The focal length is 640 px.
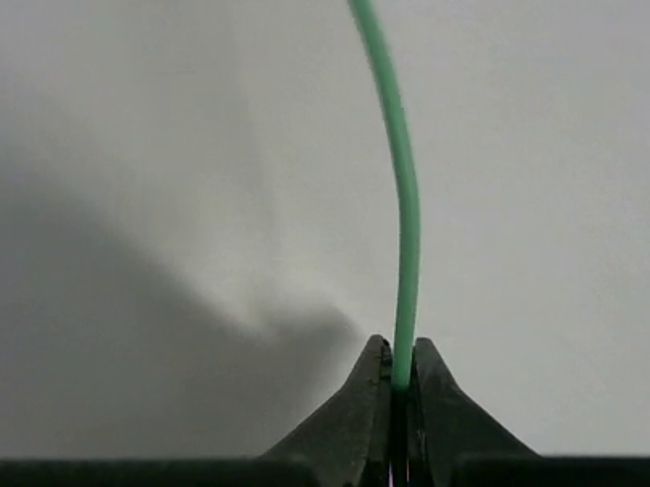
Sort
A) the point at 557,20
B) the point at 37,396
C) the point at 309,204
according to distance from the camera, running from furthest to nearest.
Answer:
the point at 557,20 → the point at 309,204 → the point at 37,396

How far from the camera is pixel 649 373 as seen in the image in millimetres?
206

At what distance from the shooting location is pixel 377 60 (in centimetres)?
18.3

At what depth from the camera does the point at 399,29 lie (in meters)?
0.186

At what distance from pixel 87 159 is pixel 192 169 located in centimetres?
2.4

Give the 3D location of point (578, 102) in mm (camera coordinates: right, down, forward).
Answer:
(85, -48, 203)

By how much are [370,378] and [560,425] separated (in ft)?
0.369

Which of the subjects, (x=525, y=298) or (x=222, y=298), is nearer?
(x=222, y=298)

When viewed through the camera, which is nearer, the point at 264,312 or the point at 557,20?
the point at 264,312

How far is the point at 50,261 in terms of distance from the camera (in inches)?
6.18

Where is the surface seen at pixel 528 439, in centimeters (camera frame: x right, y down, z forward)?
(6.3, 6.1, 19.1)

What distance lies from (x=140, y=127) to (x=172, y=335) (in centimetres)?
5.2

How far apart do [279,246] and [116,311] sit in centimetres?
4.3

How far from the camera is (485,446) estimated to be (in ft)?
0.263

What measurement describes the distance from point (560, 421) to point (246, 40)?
148mm

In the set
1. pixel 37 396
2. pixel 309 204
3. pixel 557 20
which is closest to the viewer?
pixel 37 396

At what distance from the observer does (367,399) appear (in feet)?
0.329

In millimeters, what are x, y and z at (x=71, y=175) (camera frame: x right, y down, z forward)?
(-60, -16, 159)

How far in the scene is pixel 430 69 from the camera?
188mm

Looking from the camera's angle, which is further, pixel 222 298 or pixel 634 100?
pixel 634 100

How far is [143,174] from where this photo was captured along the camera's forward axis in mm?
164

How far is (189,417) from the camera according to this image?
16.4 centimetres
